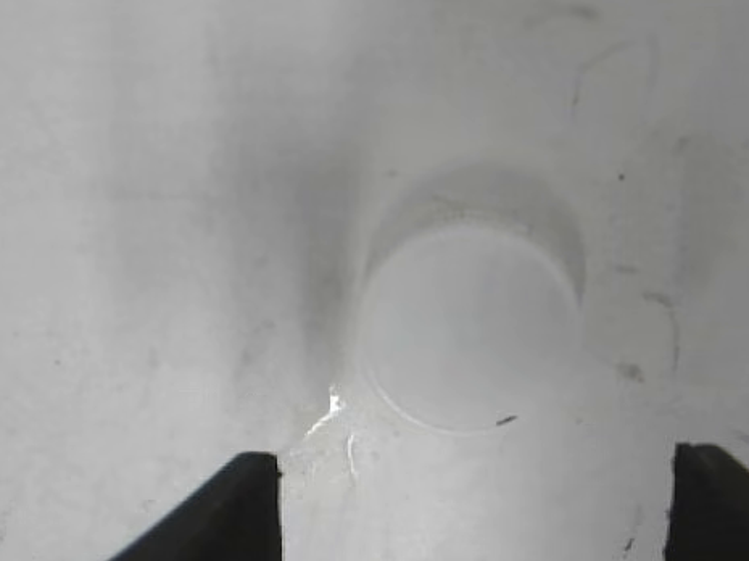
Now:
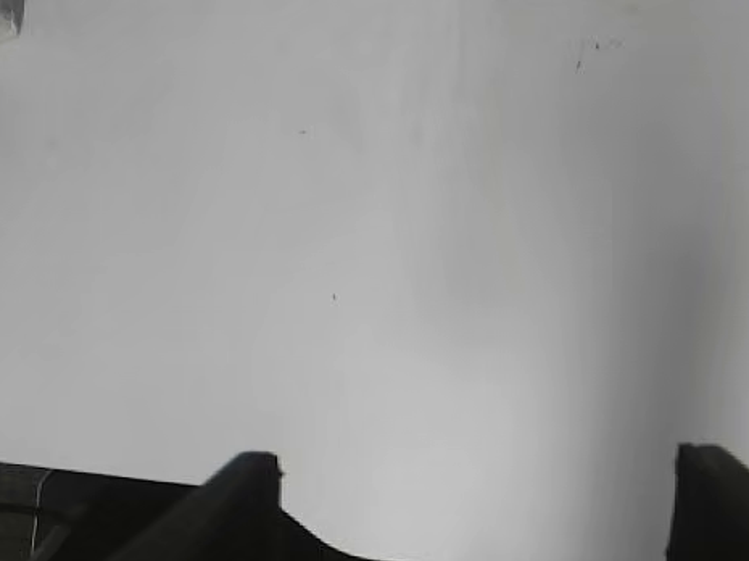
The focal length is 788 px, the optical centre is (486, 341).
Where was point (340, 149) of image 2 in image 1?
out of view
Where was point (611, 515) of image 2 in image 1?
out of view
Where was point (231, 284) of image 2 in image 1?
out of view
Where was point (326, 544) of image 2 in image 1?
out of view
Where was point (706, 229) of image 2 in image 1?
out of view
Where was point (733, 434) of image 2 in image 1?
out of view
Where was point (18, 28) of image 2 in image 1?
out of view
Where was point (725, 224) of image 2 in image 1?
out of view
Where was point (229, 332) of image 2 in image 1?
out of view
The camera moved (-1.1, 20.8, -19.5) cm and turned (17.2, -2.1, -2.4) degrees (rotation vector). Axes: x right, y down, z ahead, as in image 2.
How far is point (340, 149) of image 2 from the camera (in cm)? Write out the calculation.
Match in image 1: out of view, so can't triangulate
Estimated depth ≈ 33.8 cm
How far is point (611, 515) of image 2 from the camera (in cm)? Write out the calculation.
Match in image 1: out of view, so can't triangulate
Estimated depth ≈ 34.8 cm
